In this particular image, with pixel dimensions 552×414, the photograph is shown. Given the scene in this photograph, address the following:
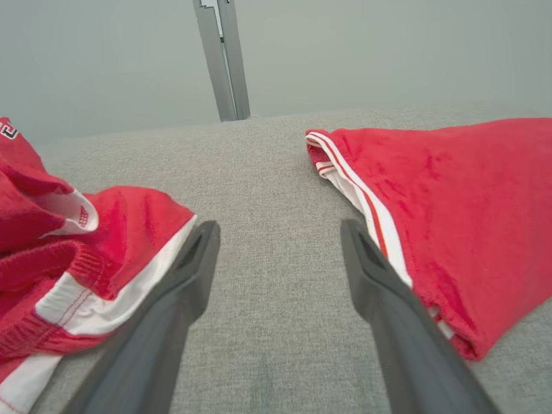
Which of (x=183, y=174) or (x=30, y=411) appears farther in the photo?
(x=183, y=174)

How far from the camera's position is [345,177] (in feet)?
0.71

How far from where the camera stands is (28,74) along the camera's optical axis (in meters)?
0.56

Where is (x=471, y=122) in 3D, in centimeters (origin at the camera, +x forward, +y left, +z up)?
(31.9, -20.3, 8.7)

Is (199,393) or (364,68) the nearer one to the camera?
(199,393)

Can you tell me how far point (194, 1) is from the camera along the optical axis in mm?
529

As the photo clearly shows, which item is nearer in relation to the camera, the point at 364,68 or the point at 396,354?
the point at 396,354

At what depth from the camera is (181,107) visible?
0.64 metres

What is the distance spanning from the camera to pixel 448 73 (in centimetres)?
62.2

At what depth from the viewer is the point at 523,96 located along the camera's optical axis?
66.1cm

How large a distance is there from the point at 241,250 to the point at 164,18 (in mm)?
530

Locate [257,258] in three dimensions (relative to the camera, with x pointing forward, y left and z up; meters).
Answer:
(0.191, 0.011, -0.032)

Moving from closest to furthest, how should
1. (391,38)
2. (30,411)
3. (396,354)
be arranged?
1. (396,354)
2. (30,411)
3. (391,38)

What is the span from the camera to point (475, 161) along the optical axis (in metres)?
0.20

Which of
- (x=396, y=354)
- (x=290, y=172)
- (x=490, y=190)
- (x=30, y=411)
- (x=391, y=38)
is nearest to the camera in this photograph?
(x=396, y=354)

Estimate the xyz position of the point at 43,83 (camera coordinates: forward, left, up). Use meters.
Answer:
(0.572, 0.451, 0.240)

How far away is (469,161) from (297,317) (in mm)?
150

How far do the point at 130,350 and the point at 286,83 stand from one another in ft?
2.10

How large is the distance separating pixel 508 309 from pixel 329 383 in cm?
8.9

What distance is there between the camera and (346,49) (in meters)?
0.59

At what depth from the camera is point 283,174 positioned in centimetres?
25.9

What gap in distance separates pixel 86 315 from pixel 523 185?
0.827ft

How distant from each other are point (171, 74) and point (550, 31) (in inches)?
28.84
